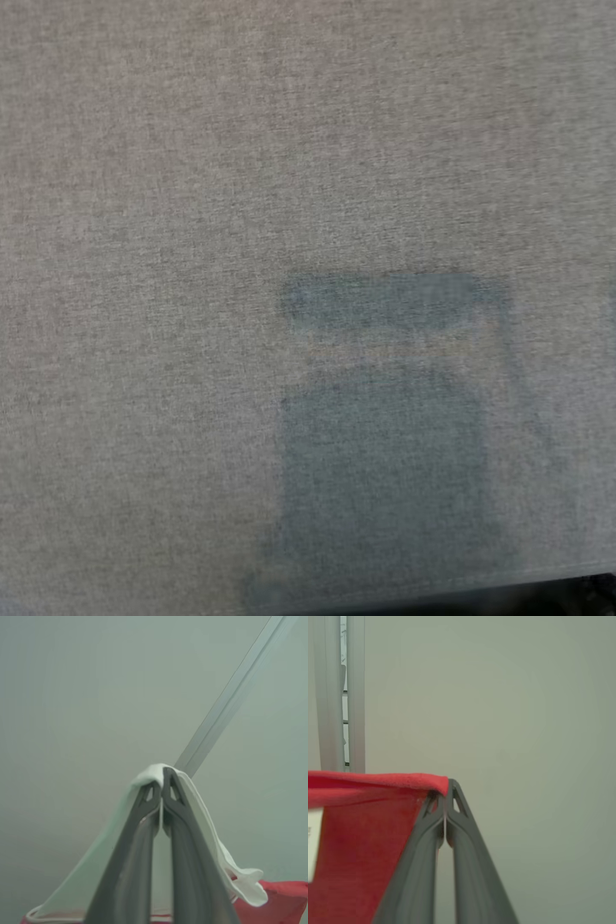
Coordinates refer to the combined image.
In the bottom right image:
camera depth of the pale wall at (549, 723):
41.2 cm.
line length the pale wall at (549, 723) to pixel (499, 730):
9.5 cm.
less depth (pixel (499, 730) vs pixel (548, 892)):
Pixel (499, 730).
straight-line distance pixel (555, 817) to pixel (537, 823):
3.9 cm.
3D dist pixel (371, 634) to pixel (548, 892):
62.6 cm.
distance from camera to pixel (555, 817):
45.4 cm.
